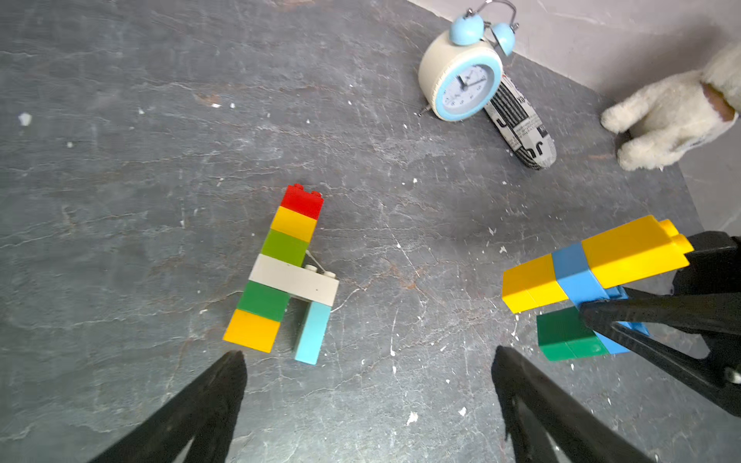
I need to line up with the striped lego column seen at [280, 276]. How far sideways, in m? Close to 0.066 m left.
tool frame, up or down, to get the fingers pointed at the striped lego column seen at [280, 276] Shift down.
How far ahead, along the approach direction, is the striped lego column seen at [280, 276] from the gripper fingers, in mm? The striped lego column seen at [280, 276]: 92 mm.
